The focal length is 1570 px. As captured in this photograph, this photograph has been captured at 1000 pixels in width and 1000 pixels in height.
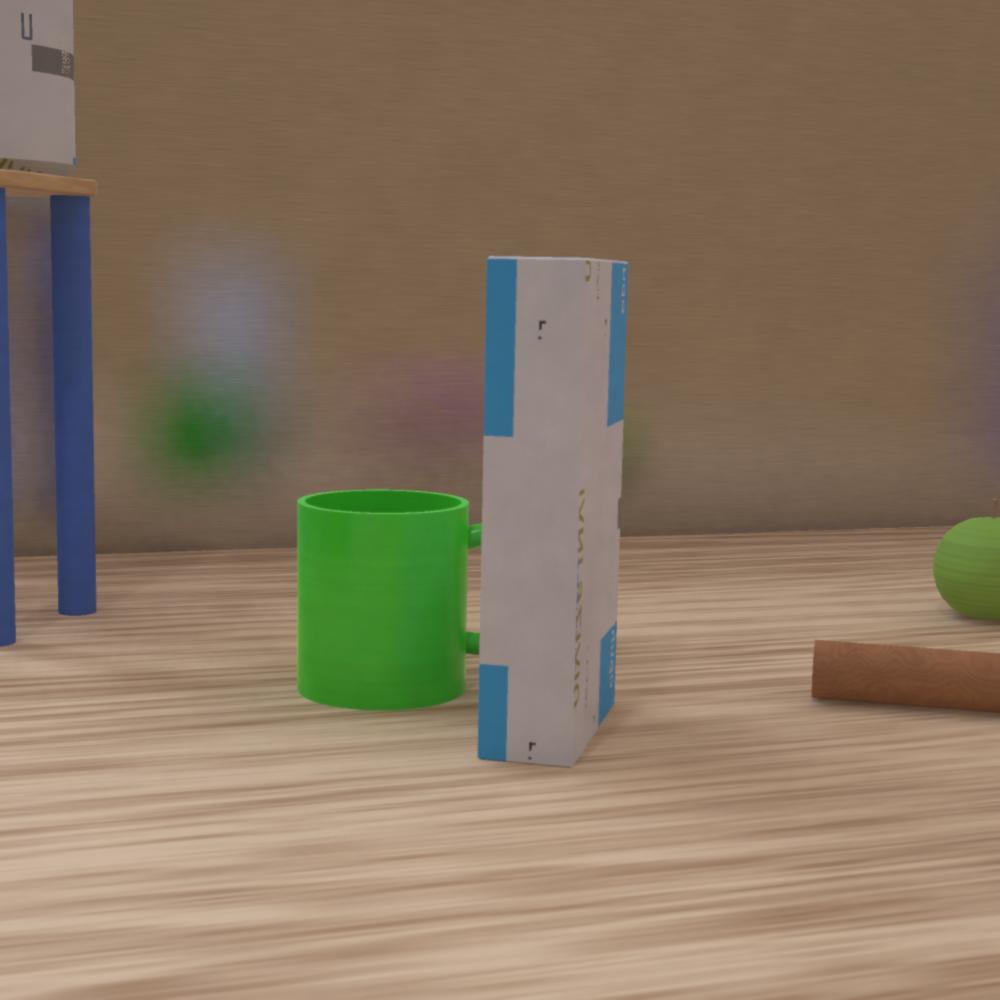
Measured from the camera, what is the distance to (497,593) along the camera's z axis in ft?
1.877

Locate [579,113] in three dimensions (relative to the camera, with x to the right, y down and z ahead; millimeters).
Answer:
(53, -257, 1041)

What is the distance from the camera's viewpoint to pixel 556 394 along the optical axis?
21.93 inches

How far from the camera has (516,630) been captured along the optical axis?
572 millimetres

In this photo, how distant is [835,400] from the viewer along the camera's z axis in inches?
44.48

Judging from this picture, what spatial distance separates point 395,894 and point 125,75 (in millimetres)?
651

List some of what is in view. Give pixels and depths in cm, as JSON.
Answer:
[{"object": "box", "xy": [550, 504], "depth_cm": 56.3}]

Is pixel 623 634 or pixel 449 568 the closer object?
pixel 449 568

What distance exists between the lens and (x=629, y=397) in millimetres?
1081

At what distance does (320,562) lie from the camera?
2.119 ft

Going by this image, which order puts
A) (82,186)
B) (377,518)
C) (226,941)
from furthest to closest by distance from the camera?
1. (82,186)
2. (377,518)
3. (226,941)

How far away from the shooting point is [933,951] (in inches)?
16.67

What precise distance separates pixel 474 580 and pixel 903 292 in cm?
42.0

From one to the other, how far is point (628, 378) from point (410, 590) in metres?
0.471

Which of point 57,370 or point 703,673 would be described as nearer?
point 703,673

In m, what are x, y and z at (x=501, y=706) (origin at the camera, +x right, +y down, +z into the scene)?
(0.001, 0.076, 0.578)

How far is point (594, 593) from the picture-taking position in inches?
23.63

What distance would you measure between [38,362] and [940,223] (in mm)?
637
